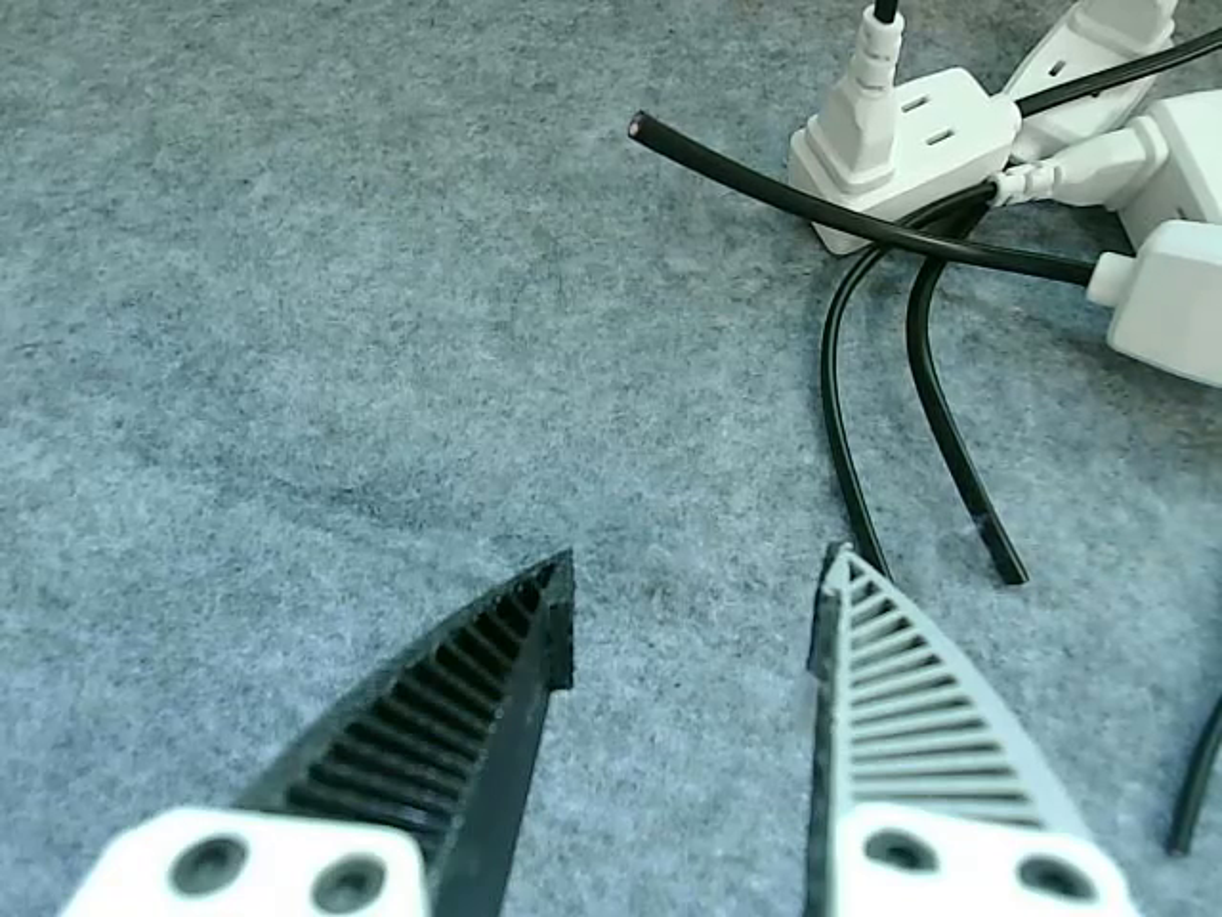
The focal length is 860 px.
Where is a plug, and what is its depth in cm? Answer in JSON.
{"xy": [1159, 291], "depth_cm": 18.4}
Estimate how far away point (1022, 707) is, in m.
0.17
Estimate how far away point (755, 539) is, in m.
0.19
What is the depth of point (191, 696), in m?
0.18
